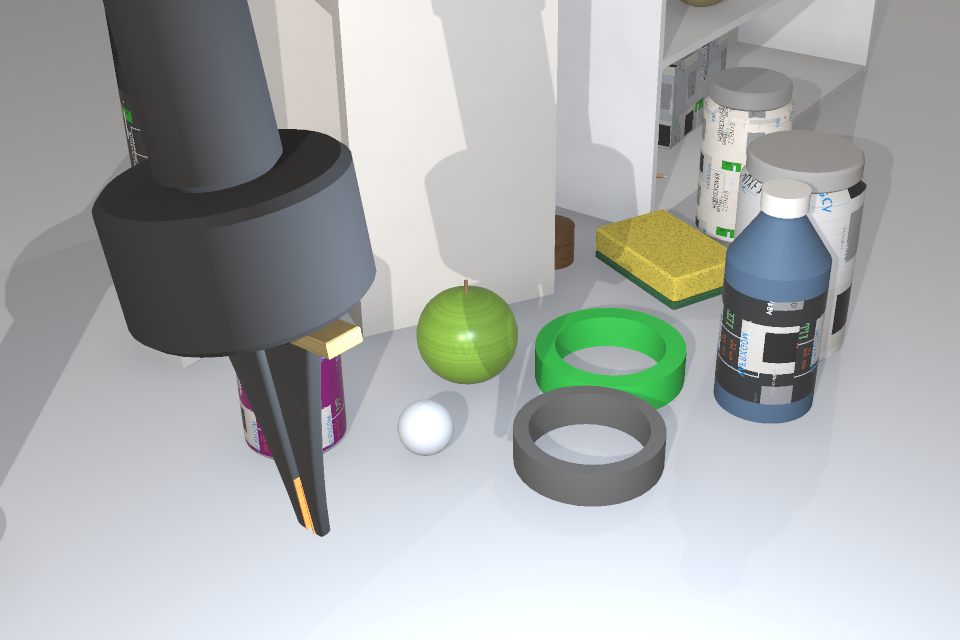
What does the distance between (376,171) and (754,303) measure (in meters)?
0.27

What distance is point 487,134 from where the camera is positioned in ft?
2.93

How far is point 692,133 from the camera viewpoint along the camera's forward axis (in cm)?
123.8

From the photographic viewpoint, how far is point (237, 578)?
0.71m

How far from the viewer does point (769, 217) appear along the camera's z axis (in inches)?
30.67

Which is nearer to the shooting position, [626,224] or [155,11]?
[155,11]

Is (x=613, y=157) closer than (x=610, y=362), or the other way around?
(x=610, y=362)

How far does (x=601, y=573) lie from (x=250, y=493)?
0.726 feet

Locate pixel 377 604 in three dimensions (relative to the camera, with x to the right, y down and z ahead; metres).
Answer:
(-0.056, 0.155, 0.687)

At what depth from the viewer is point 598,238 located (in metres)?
1.02

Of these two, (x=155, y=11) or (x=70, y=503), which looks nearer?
(x=155, y=11)

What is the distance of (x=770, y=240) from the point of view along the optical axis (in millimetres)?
777

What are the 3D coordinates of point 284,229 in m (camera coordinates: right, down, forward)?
(-0.058, -0.027, 0.379)

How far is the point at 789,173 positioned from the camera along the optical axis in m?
0.81

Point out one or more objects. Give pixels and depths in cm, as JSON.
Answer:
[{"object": "sponge", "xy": [664, 257], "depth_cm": 97.2}]

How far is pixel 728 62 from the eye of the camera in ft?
4.64

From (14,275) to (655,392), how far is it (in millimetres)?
533

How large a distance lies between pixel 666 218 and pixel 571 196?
105 mm
